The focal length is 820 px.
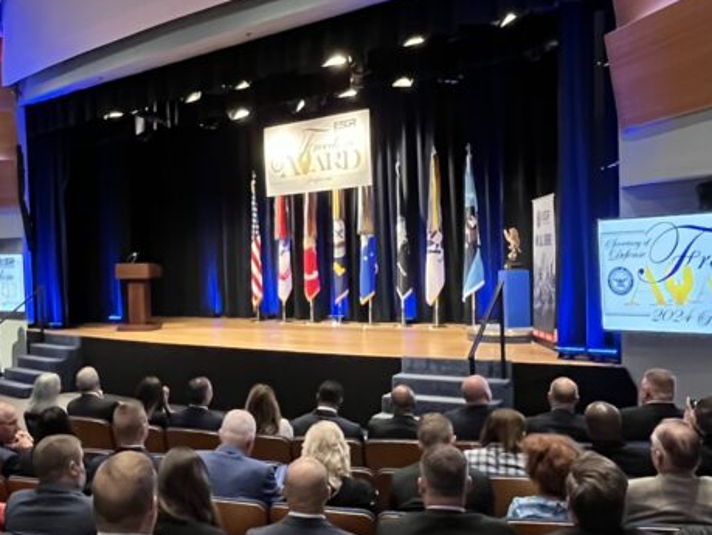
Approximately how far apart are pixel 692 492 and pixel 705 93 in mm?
3873

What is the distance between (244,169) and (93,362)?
5.61 metres

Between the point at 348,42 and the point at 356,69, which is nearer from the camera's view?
the point at 348,42

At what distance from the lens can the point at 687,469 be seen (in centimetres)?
328

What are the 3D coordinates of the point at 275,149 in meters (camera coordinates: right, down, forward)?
(-1.40, -1.97, 13.76)

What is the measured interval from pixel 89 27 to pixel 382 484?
298 inches

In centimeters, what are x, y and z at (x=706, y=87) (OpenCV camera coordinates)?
(245, -127, 622)

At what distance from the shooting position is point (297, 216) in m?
14.6

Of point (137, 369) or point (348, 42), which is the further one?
point (137, 369)

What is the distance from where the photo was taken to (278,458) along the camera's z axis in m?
4.96

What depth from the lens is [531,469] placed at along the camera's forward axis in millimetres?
3381

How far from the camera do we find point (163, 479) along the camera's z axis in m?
2.94

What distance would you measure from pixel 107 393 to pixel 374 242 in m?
5.13

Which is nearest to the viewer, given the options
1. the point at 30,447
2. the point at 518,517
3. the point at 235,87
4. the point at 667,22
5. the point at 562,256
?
the point at 518,517

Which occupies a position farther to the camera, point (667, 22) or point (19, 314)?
point (19, 314)

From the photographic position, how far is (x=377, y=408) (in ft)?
27.6

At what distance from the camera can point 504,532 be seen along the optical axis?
2772mm

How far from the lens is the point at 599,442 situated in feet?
13.6

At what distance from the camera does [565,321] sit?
815 cm

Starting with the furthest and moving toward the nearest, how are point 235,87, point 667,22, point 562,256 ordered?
point 235,87 > point 562,256 > point 667,22

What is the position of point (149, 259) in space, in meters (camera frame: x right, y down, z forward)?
(-4.35, -0.15, 16.71)

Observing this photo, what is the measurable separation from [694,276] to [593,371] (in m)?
1.22

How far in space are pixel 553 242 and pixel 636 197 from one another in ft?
7.68
